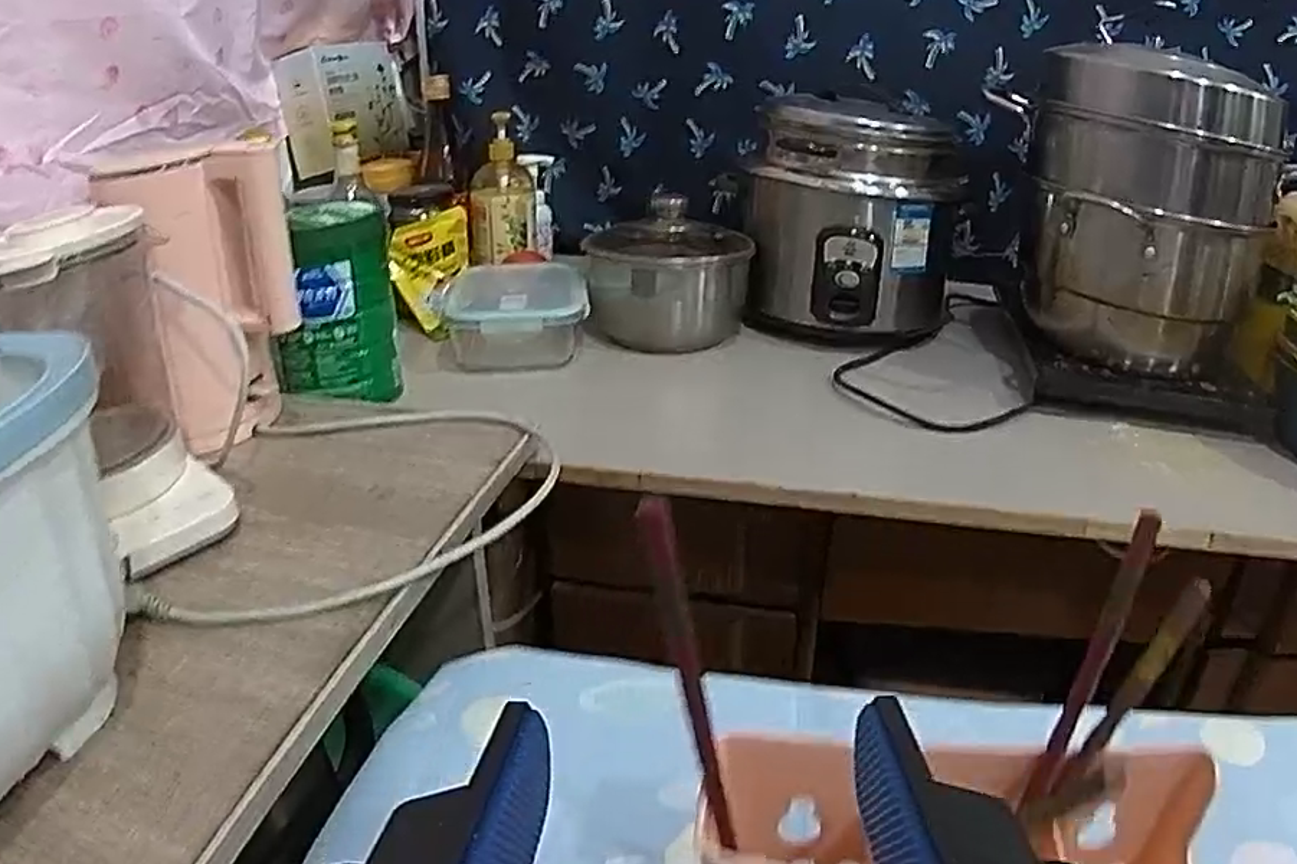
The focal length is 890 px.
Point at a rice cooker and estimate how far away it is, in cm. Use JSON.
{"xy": [858, 187], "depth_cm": 87.0}
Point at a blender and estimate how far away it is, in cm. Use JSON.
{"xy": [75, 271], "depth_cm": 43.3}
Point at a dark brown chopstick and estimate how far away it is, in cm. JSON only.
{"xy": [1058, 733], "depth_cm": 28.3}
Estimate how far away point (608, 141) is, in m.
1.193
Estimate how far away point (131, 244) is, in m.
0.474
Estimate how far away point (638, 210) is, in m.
1.257
